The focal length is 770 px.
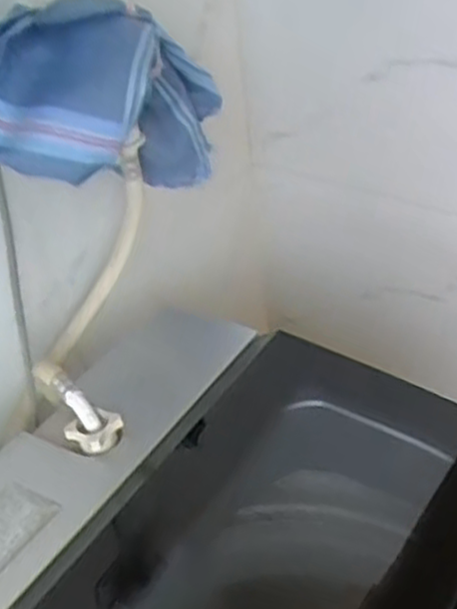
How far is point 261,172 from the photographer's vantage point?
3.482ft

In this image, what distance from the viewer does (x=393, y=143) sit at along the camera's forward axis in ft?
3.111

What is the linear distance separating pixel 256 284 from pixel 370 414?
546 mm

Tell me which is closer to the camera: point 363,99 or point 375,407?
point 375,407

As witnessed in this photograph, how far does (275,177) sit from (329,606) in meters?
0.557

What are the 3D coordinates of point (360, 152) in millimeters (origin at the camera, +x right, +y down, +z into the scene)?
(165, -188, 971)

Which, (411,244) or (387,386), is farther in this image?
(411,244)

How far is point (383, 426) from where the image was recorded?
2.165 feet

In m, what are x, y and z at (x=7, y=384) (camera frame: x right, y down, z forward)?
(-0.209, 0.076, 0.743)

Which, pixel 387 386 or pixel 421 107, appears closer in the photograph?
pixel 387 386

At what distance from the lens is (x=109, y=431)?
648 millimetres

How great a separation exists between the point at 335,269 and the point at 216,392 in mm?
434

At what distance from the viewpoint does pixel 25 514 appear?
60.0 cm

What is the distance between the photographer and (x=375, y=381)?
66.9cm

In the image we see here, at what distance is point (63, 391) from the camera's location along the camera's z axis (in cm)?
65.2

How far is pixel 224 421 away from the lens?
2.931ft

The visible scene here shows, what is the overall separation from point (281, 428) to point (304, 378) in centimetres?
6.2

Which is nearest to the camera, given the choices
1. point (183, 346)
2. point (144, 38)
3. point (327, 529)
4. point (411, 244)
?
point (144, 38)

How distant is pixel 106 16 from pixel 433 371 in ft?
2.189

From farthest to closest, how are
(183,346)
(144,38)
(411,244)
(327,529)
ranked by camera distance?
(411,244) → (183,346) → (327,529) → (144,38)

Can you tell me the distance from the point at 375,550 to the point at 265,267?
0.526 metres

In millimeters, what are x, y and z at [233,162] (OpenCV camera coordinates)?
(8, -193, 1080)

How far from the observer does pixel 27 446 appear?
2.161 ft
